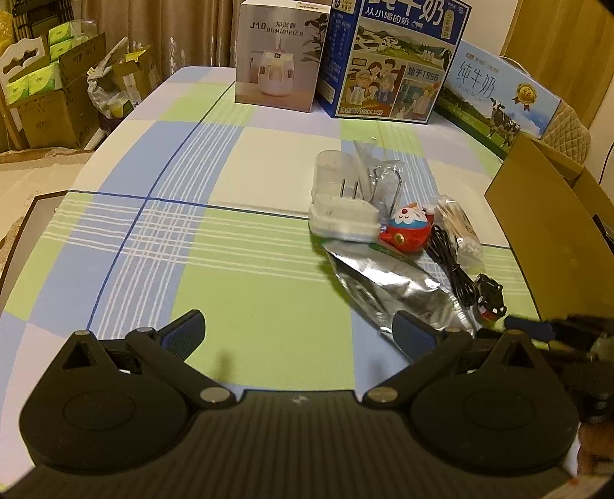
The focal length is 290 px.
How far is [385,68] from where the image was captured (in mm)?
400

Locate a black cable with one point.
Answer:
[449, 261]

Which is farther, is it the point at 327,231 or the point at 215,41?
the point at 215,41

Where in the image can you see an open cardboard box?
(557, 230)

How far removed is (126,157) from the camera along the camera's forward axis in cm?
32.9

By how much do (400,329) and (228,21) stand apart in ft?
4.92

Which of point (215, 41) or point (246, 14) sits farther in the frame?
point (215, 41)

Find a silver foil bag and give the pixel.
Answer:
[388, 284]

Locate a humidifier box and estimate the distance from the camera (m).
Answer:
(280, 58), 0.382 m

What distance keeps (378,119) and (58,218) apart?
0.53 metres

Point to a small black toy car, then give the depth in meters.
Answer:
[491, 299], 0.238 meters

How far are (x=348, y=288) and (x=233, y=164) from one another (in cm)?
21.4

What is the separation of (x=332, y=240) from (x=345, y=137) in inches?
9.42

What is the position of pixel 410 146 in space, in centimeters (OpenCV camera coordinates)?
(18.8, -16.4, 44.2)

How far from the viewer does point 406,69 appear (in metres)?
0.41

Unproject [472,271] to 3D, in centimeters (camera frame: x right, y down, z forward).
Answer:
(20.1, 3.3, 29.1)

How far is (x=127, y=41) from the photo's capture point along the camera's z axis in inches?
29.27

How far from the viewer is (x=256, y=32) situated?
0.35 m

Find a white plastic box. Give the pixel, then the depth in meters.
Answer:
[344,221], 0.252 meters

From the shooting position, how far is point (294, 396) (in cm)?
6.0

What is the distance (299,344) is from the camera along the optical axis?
8.50 inches

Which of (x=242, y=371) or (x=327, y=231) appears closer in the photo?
(x=242, y=371)

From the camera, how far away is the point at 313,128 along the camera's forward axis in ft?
1.40
